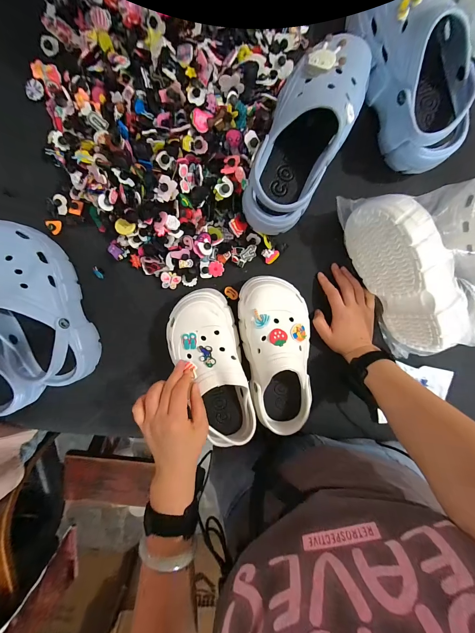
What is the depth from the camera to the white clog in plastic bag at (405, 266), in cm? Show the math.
Opposite edges: (405, 195), (405, 357)
Real size parallel to the image plane ~ 25.3 cm
Size in the image = 357 - 195 = 162 px
Focal length ~ 250 px
Depth = focal length * real size / size in the image = 250 * 25.3 / 162 = 39.0 cm
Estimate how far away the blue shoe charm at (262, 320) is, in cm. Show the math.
Opposite edges: (256, 309), (256, 328)
Real size parallel to the image plane ~ 2.8 cm
Size in the image = 328 - 309 = 19 px
Depth = focal length * real size / size in the image = 250 * 2.8 / 19 = 36.8 cm
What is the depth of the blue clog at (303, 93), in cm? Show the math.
Opposite edges: (353, 34), (255, 231)
Real size parallel to the image plane ~ 31.0 cm
Size in the image = sqrt((353 - 255)**2 + (231 - 34)**2) = 220 px
Depth = focal length * real size / size in the image = 250 * 31.0 / 220 = 35.2 cm
